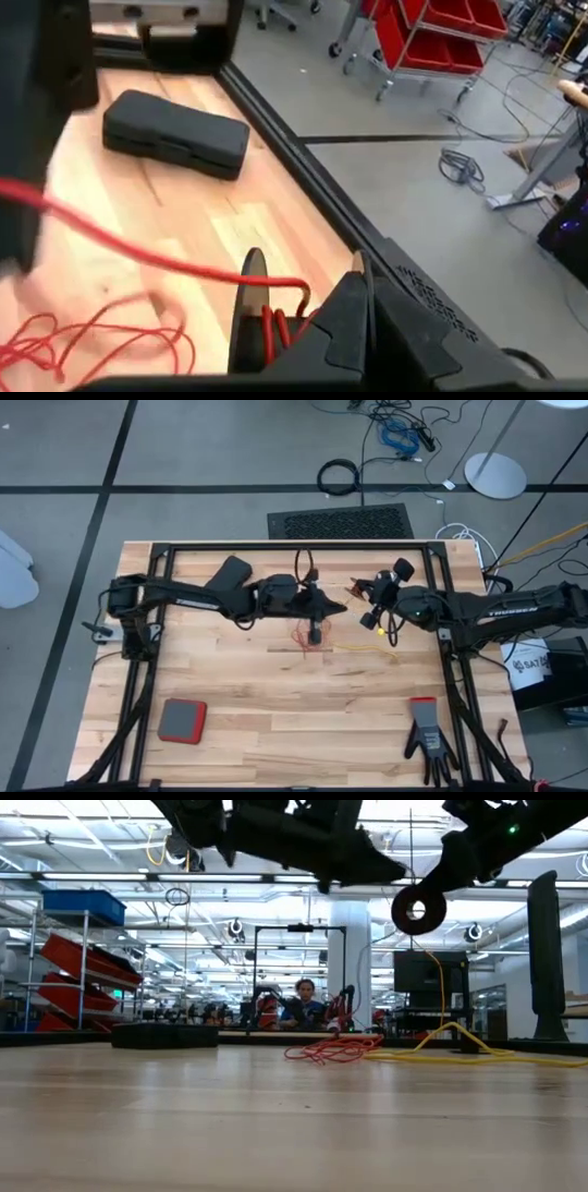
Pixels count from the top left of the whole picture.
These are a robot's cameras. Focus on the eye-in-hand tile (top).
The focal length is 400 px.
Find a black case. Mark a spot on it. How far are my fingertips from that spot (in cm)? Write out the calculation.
Where the fingertips would meet: at (369, 291), depth ~ 10.9 cm
Black case: at (175, 129), depth ~ 45.8 cm
Forward = object depth - fingertip depth = 45.8 - 10.9 = 34.9 cm
Right of the fingertips ~ -19.0 cm
Down from the fingertips ~ -12.7 cm
Distance = sqrt(forward**2 + right**2 + down**2) = sqrt(34.9**2 + (-19.0)**2 + (-12.7)**2) = 41.7 cm
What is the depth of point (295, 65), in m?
2.928
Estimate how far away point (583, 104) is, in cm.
190.3
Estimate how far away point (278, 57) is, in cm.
293.1
